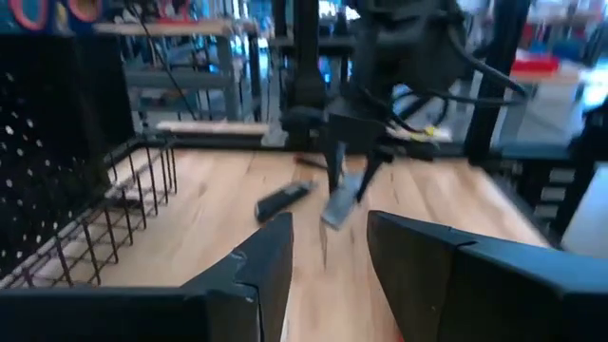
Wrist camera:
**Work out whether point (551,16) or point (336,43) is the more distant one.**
Point (551,16)

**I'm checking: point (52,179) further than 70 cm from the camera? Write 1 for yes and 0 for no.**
0

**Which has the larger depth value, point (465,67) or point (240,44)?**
Point (240,44)

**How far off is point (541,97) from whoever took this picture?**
352.4 cm

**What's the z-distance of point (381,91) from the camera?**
31.8 cm

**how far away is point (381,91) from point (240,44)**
208.7 cm

